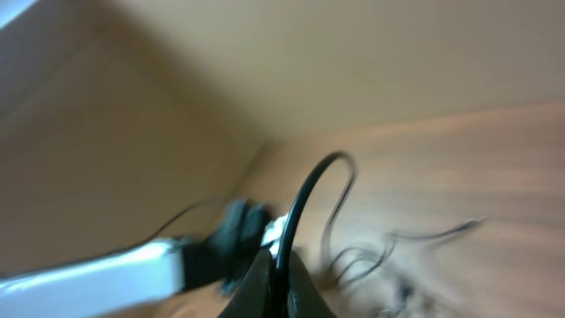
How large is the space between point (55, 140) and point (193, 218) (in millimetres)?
429

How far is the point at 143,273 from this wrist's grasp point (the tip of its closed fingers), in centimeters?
28.6

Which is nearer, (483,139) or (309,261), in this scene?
(483,139)

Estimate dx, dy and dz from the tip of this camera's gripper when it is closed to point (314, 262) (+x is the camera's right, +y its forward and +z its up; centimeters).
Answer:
(6.9, 47.1, -17.2)

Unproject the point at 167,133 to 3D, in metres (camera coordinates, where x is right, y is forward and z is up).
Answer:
(-0.349, 0.888, 0.076)

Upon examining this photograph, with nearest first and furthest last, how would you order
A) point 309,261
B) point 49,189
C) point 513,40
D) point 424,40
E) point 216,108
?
point 513,40 → point 424,40 → point 309,261 → point 49,189 → point 216,108

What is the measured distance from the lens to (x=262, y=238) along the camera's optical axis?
41.3cm

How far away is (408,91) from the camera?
0.585 metres

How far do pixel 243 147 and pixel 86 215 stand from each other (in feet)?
1.677

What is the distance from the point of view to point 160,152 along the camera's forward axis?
2.868ft

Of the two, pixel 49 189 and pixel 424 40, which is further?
pixel 49 189

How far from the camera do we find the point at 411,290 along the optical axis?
0.414m

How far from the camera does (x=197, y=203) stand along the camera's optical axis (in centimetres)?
92.8

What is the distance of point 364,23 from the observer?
51.2cm

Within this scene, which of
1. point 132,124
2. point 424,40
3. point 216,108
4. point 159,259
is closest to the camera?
point 159,259

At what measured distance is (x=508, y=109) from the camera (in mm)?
497

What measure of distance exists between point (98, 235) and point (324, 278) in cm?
62.1

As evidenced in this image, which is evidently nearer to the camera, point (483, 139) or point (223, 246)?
point (223, 246)

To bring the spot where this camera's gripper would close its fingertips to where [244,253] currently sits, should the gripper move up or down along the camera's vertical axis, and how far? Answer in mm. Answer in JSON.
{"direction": "down", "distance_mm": 98}

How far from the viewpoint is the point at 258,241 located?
40.9 cm

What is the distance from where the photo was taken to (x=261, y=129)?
1042mm

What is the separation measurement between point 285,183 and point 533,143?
549 mm

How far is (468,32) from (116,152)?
0.859 metres

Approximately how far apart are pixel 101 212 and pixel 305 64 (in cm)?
66.8

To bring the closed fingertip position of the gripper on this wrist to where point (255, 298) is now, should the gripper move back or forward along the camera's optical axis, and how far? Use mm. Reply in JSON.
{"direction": "back", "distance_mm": 33}

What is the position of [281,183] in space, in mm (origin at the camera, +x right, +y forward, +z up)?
(4, 841, -73)

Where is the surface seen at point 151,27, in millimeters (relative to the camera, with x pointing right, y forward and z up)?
(-375, 831, 381)
